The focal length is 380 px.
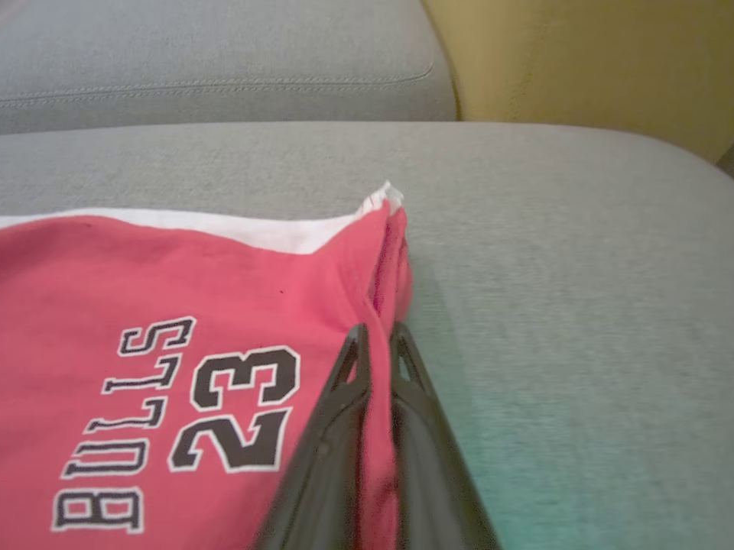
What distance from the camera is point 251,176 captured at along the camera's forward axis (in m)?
0.224

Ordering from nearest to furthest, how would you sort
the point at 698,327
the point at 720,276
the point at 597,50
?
the point at 698,327 → the point at 720,276 → the point at 597,50

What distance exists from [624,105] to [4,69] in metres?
0.625

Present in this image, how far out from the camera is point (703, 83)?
0.335 metres

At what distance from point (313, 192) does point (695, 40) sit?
0.350 m

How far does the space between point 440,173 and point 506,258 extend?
0.074 m

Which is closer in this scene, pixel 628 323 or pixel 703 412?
pixel 703 412

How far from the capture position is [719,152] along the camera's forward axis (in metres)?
0.390

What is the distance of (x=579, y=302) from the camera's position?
0.167 metres

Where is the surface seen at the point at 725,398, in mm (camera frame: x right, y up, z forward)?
(143, -49, 139)

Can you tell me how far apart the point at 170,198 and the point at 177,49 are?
293 millimetres

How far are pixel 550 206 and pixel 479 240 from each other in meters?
0.055

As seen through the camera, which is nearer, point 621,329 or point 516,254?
point 621,329

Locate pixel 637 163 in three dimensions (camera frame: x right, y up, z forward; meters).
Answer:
(0.180, 0.074, 0.251)

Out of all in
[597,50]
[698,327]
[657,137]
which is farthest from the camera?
[657,137]

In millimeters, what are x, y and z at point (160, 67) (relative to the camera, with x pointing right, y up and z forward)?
(-209, 209, 396)

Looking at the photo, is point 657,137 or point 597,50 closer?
point 597,50

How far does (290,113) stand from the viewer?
399 mm

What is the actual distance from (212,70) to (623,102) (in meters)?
0.397

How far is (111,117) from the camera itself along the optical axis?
39.2 centimetres

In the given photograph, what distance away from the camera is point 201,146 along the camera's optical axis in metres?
0.249

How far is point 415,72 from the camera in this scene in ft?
1.359

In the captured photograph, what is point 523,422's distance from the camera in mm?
131
